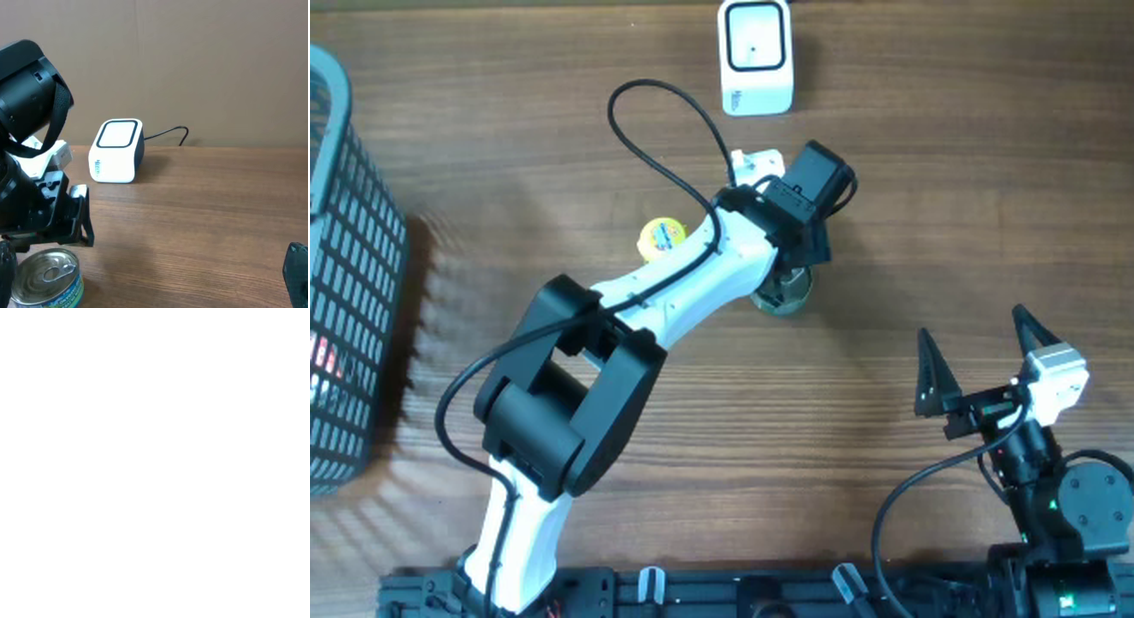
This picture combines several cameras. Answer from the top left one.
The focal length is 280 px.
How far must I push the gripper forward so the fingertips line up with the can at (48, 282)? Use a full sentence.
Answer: Projected onto the approach axis, the distance from the fingertips to the can at (48, 282) comes to 0.133m.
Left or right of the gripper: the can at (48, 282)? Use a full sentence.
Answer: For alignment with the can at (48, 282), the direction of travel is left.
